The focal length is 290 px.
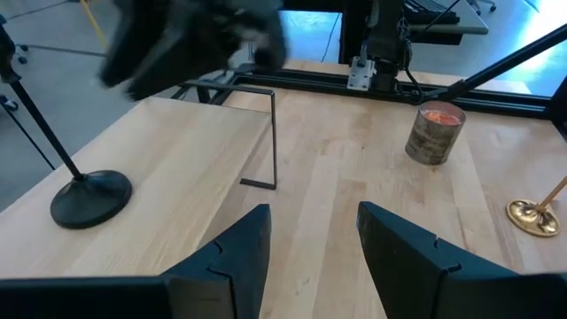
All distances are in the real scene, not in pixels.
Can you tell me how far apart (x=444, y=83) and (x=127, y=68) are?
28.90 inches

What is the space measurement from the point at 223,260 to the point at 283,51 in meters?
0.175

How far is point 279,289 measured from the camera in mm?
355

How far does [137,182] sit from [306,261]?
22.9 centimetres

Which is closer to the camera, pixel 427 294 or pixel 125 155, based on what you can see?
pixel 427 294

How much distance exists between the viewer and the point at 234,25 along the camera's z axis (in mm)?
193

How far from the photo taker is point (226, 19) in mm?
191

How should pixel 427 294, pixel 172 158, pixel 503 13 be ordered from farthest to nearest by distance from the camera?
pixel 503 13
pixel 172 158
pixel 427 294

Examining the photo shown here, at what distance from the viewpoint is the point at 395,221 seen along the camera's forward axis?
0.285ft

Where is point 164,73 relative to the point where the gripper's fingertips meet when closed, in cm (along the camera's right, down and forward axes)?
(-9.8, -8.3, 9.6)

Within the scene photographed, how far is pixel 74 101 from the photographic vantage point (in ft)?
7.657

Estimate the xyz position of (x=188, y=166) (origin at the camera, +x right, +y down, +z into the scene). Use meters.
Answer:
(-0.105, 0.004, 0.309)

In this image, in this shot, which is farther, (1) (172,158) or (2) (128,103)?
(2) (128,103)

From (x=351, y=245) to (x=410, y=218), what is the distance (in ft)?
0.350

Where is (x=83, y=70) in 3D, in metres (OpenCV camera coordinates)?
(-1.963, -0.896, 2.758)

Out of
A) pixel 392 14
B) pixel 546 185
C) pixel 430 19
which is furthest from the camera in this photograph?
pixel 430 19

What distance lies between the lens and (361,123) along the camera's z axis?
0.613 m

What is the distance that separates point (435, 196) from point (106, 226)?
1.486 feet

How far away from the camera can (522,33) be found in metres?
3.068

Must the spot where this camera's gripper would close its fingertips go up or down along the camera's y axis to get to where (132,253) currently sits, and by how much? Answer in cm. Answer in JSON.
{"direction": "down", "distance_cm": 5.5}

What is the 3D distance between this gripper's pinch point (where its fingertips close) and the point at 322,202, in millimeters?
353

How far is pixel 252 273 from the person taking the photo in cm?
7.6

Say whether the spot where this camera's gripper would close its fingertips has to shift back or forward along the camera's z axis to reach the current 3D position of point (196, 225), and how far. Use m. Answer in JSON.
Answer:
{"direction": "forward", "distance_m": 0.142}

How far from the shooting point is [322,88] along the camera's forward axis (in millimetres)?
707

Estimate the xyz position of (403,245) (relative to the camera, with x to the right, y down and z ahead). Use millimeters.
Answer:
(30, 21, 72)

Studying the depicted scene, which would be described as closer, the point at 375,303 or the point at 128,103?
the point at 375,303

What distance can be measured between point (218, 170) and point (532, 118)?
699 mm
